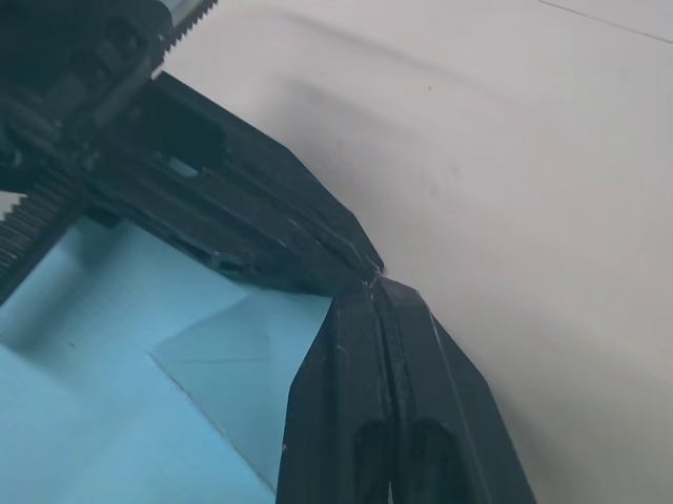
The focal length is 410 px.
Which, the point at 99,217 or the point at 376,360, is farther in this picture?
the point at 99,217

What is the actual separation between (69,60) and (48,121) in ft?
0.043

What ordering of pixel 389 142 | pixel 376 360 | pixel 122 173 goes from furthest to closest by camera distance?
pixel 389 142 → pixel 122 173 → pixel 376 360

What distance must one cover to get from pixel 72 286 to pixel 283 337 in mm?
59

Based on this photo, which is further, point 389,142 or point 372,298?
point 389,142

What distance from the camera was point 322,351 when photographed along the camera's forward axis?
0.223 ft

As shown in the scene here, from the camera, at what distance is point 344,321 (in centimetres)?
7.1

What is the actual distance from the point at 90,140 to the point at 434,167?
9.0 centimetres

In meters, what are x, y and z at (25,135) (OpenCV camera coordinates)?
(-0.065, -0.024, 0.085)

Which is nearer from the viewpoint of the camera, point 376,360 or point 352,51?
point 376,360

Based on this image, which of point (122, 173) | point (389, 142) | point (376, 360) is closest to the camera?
point (376, 360)

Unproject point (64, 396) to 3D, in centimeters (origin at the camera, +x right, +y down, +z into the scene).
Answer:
(-6.6, 3.6, 9.9)

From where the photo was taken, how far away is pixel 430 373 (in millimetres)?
62

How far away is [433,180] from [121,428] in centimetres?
10.3

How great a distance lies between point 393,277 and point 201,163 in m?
0.056

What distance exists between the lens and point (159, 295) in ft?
0.342

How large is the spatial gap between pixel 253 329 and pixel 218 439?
2.5cm

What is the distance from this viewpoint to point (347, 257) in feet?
0.311

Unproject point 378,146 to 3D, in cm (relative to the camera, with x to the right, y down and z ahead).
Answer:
(1.3, -3.3, 13.1)

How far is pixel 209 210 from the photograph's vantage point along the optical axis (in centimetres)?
8.8

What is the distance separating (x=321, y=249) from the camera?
9.3 centimetres

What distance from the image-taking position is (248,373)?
9.2 centimetres

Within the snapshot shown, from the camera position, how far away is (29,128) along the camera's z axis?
0.083 metres
